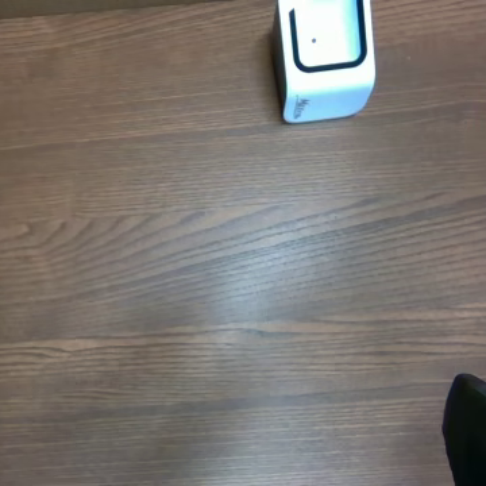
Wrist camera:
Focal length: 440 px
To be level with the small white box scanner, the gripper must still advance 405 millimetres.
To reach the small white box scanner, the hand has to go right.
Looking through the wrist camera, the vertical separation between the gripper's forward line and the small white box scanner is 75 millimetres up.
